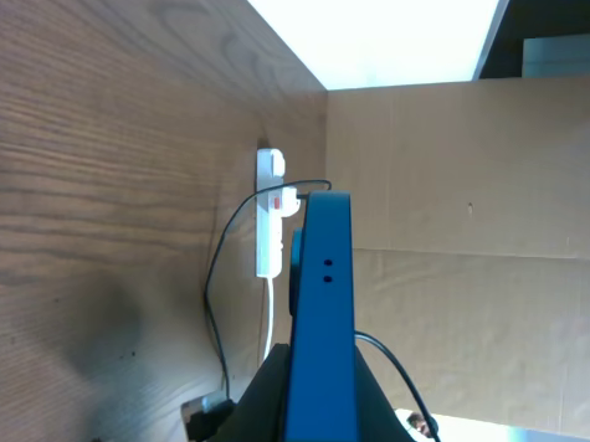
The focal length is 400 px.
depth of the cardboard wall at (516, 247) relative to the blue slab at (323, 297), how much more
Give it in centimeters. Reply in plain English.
81.1 cm farther.

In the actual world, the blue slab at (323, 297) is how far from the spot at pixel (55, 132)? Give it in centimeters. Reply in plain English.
They're about 29.2 cm apart.

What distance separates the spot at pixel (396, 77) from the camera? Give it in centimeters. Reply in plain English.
Around 91.8 cm.

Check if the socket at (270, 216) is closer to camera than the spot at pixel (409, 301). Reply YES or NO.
YES

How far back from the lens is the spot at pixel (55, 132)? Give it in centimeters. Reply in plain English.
The spot at pixel (55, 132) sits about 30.1 cm away.

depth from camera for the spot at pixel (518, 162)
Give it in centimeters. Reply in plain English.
Looks like 88.0 cm.

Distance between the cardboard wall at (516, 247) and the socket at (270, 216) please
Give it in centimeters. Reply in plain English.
The distance is about 60.8 cm.

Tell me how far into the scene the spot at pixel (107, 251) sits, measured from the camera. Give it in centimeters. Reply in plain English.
The camera is 35.2 cm from the spot at pixel (107, 251).

